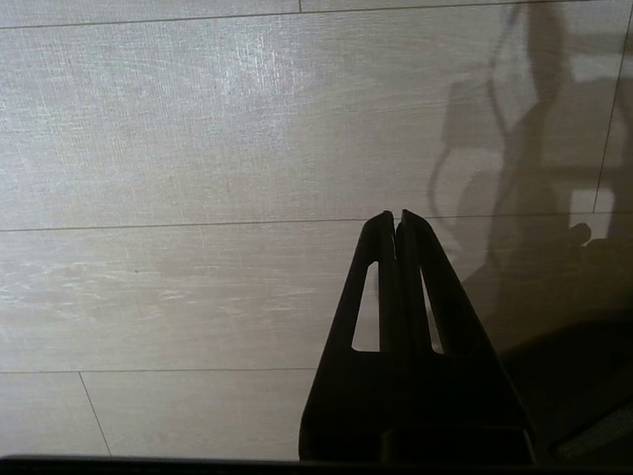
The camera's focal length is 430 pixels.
How far does the camera sit from the point at (334, 267)?
Answer: Around 47.7 centimeters.
how far apart the point at (552, 114) and the point at (334, 267)
Answer: Around 26.7 centimeters.
Quick sanity check: the point at (120, 91) more than 60 centimeters out from the camera?
Answer: No.
Camera distance of the point at (116, 116)?
Answer: Around 44.2 centimeters.
What depth would a depth sensor at the camera report for the point at (432, 66)?
Answer: Around 38.6 centimeters.
please estimate depth for the point at (419, 190)
Answer: Around 43.3 centimeters.
The point at (85, 252) — depth?
Answer: Around 51.0 centimeters.
